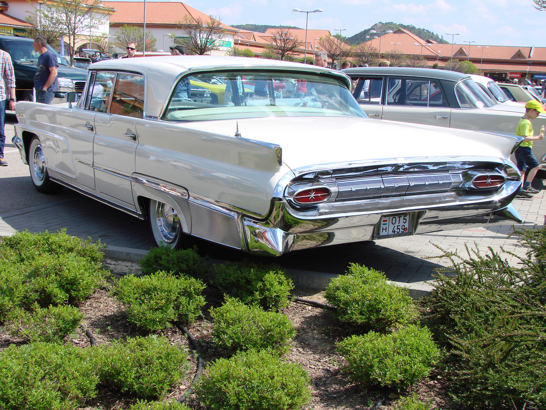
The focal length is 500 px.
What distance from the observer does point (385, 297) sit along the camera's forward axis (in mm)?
3148

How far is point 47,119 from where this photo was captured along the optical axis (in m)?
6.14

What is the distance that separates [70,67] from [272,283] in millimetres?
15235

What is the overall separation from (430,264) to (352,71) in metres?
5.61

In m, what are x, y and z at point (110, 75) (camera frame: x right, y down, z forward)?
(-1.72, -1.37, 5.27)

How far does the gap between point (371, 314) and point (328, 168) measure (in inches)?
38.3

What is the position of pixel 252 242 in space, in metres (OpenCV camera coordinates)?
(-0.14, 0.25, 3.36)

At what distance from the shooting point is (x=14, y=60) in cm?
1418

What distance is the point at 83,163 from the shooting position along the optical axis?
5.34m

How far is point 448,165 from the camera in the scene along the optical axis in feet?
12.3

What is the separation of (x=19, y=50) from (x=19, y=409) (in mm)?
14909

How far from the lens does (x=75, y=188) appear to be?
18.7 feet

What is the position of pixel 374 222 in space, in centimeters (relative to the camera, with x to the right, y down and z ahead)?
(73, 13, 358)

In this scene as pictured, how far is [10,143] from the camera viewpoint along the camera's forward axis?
1141cm

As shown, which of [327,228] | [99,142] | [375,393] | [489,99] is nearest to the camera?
[375,393]

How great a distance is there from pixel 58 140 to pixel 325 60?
7825 millimetres

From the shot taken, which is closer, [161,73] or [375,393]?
[375,393]

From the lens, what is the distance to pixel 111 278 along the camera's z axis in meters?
3.93

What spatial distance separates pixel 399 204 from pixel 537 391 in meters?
1.63

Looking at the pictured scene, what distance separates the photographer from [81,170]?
543cm

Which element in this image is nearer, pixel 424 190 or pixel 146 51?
pixel 424 190

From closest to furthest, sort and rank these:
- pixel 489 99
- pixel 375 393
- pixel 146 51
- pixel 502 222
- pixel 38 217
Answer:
pixel 375 393 < pixel 502 222 < pixel 38 217 < pixel 489 99 < pixel 146 51
